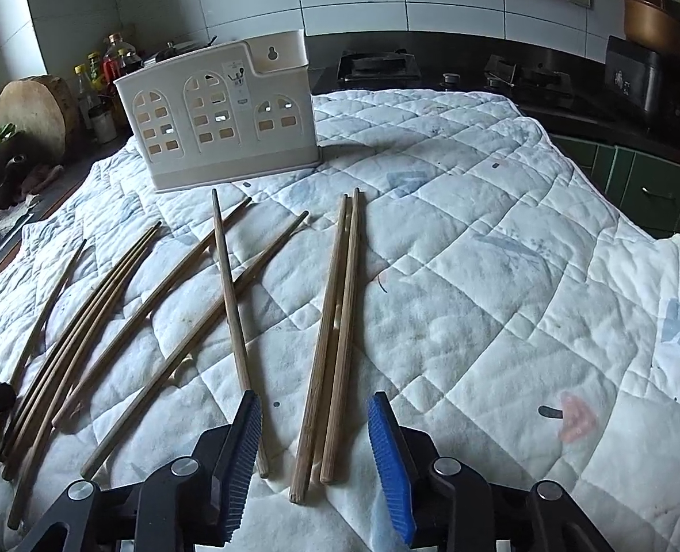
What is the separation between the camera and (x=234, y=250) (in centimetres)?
26.0

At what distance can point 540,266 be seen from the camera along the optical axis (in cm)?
22.1

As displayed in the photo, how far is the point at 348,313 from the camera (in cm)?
19.6

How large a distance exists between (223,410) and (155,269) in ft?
0.481

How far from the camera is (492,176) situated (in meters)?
0.323

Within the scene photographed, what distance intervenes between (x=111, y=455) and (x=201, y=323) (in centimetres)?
9.5

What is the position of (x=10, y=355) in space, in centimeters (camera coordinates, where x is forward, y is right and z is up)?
(19.6, -27.9, -5.9)

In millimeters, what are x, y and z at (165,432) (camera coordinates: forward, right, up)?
(150, -87, -78)

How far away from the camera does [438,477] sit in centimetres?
7.0

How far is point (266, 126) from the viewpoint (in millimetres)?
325

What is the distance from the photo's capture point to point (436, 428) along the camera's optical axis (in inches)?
5.76

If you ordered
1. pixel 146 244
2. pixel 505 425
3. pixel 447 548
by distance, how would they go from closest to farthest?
pixel 447 548 → pixel 505 425 → pixel 146 244

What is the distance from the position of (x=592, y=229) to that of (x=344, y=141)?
0.293 metres

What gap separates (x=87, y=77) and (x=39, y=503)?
1114mm

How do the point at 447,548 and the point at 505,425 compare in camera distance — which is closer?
the point at 447,548

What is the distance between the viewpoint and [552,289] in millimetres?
204

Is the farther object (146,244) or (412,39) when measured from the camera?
(412,39)

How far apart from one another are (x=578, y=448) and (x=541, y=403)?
3.1cm

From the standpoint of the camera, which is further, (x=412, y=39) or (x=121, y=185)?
(x=412, y=39)

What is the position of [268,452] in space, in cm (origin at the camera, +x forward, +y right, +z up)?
(14.3, -3.2, -7.9)

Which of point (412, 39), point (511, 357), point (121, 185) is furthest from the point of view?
point (412, 39)

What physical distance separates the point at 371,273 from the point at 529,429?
0.441 feet

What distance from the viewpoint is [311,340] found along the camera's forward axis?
19.1cm
